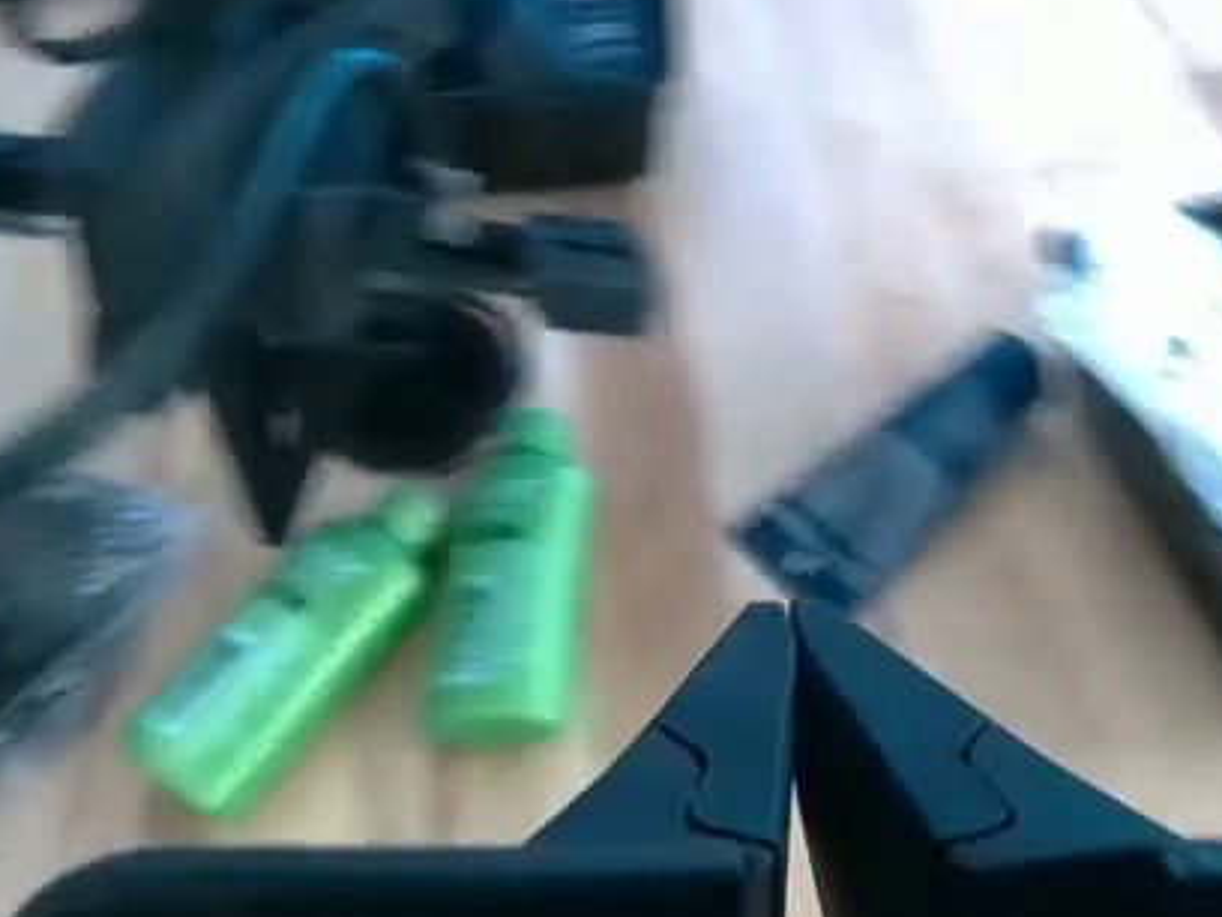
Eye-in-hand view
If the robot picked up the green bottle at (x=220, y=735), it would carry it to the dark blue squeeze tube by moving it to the right in the frame.
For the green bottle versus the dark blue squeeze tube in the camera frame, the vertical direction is down.
